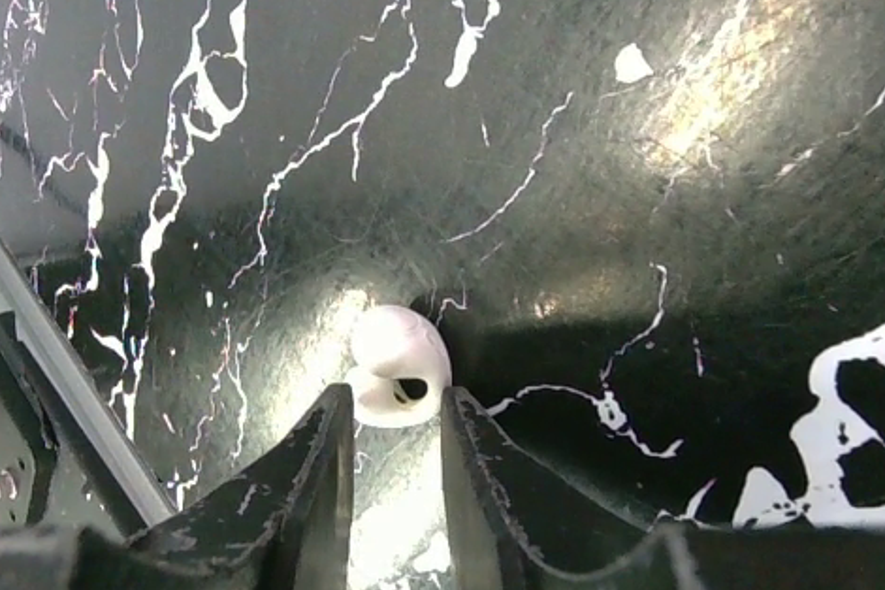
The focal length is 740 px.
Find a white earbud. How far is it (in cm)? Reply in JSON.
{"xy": [396, 342], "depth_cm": 14.9}
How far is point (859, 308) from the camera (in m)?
0.100
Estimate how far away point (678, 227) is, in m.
0.115
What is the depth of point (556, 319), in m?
0.133
